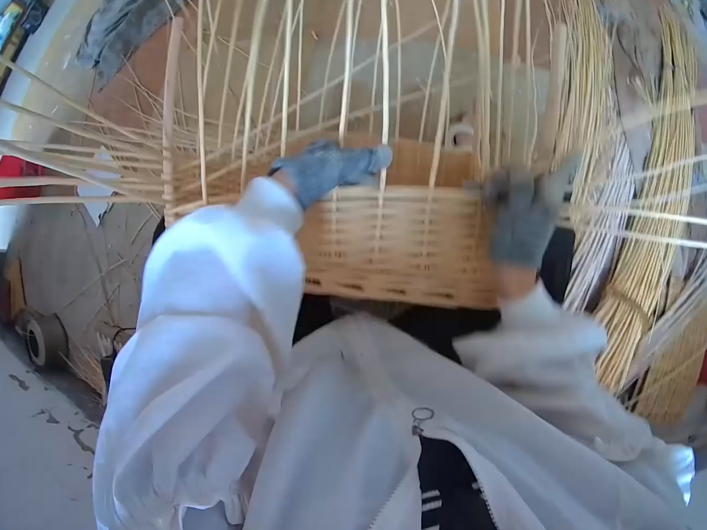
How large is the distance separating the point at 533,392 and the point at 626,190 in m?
0.884

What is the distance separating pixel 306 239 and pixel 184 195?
19.9 centimetres

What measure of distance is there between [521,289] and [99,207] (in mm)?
1426

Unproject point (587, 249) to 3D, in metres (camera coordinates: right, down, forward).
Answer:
(0.656, -0.042, 0.756)

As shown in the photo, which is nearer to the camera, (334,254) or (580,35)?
(334,254)

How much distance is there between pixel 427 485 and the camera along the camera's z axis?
196 millimetres

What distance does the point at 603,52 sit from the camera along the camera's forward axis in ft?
2.514

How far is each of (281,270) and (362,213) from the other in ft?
0.425

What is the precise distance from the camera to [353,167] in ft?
1.028

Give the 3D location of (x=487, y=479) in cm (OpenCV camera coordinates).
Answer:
(7.9, 13.6, 16.0)

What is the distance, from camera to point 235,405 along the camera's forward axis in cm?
22.3

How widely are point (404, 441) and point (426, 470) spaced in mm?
38

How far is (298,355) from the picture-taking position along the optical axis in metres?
0.402

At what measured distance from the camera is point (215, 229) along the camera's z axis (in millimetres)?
227

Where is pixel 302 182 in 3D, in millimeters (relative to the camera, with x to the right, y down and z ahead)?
(-47, -74, 287)

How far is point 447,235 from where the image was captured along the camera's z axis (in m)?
0.362

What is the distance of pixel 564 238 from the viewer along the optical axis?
38.4cm

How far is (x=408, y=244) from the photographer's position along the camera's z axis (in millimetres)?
370

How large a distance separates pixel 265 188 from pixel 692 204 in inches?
54.72
